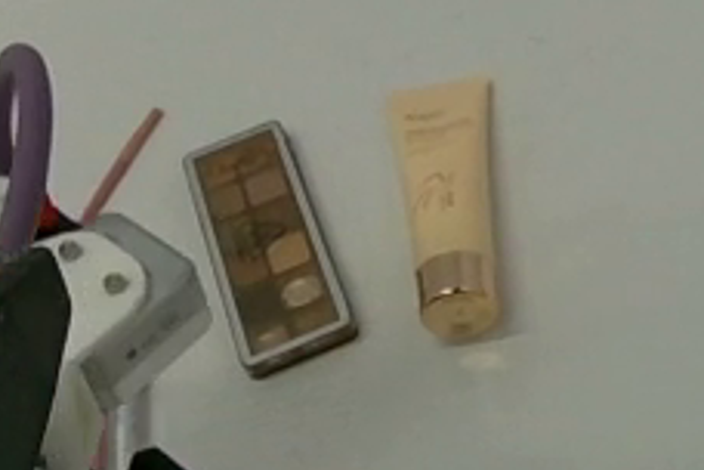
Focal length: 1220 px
Which side of the palette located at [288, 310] would I tap, right or left as seen in the image, to move it closer to the beige tube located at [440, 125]?
Options: right | left
Answer: left
Cutting away the image from the bottom up, is the palette gone before the beige tube?
Options: yes | no
Answer: yes
Suppose someone exchanges the positions of the beige tube and the palette; where would the palette sit relative to the beige tube in the photo, left or right?
Options: left | right
Answer: right
